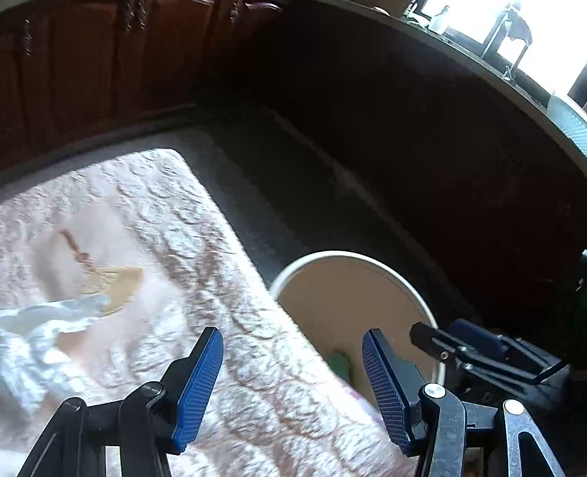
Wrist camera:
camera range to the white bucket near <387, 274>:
17 in
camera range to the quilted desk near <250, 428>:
6 in
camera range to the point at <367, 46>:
40 in
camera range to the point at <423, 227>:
45 in
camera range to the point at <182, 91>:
46 in
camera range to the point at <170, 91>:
44 in
